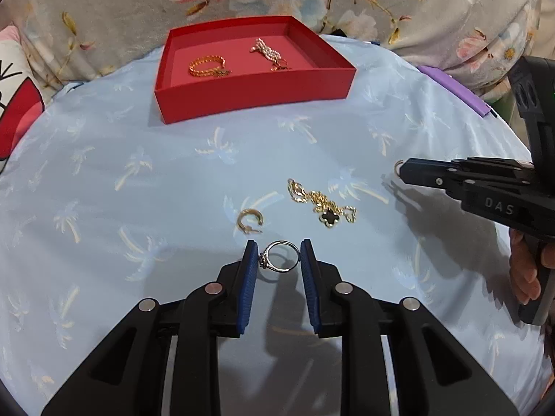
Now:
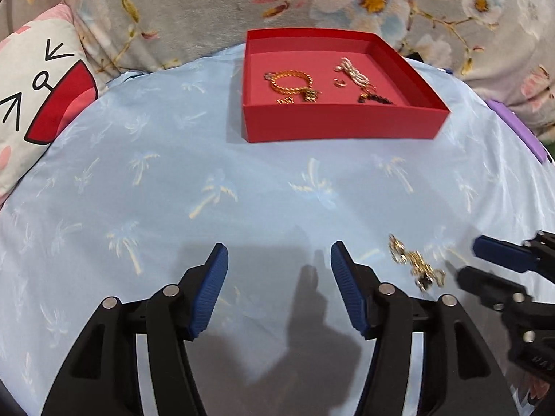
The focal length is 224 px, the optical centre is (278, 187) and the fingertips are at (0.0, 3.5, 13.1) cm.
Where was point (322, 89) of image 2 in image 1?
[233, 68]
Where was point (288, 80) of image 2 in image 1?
[205, 65]
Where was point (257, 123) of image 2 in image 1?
[170, 104]
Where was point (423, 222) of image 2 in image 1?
[327, 166]
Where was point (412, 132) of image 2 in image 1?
[321, 94]
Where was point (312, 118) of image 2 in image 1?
[220, 92]
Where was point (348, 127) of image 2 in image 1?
[256, 96]
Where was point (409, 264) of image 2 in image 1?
[311, 203]
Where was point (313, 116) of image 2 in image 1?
[220, 90]
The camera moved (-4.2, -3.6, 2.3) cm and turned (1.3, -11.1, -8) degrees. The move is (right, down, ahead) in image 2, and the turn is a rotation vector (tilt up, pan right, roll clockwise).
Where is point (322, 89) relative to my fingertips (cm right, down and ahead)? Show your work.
Match in image 1: (233, 68)
Lens distortion: too large to triangulate
Depth ≈ 28.5 cm
Right of the camera ≈ 6.1 cm
Down from the camera ≈ -13.5 cm
From the fingertips = (right, down, depth) − fingertips = (6.1, -13.5, 28.5) − (0.0, 3.5, 13.1) = (6.1, -17.0, 15.4) cm
Between the fingers? no
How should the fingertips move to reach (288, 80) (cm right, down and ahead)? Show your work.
Match in image 1: (205, 65)
Lens distortion: too large to triangulate
Depth ≈ 29.7 cm
Right of the camera ≈ 1.6 cm
Down from the camera ≈ -15.3 cm
From the fingertips = (right, down, depth) − fingertips = (1.6, -15.3, 29.7) − (0.0, 3.5, 13.1) = (1.6, -18.8, 16.6) cm
Between the fingers? no
